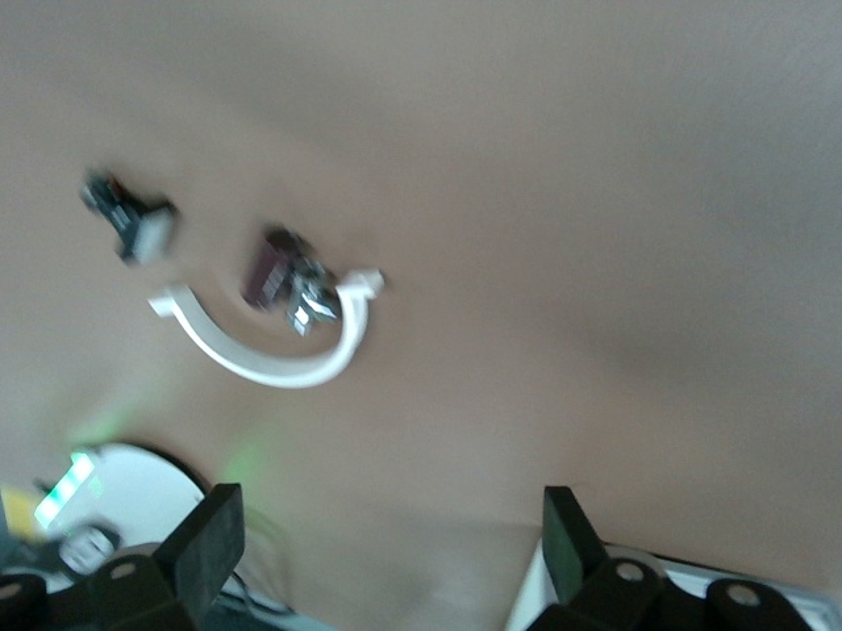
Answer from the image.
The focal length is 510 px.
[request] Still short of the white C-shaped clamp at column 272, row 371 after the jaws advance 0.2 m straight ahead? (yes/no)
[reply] Yes.
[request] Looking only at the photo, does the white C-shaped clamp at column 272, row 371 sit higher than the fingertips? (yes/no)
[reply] Yes.
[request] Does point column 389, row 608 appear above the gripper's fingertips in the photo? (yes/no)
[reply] No.
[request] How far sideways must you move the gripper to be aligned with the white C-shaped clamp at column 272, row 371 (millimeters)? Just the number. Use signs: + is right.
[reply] -122
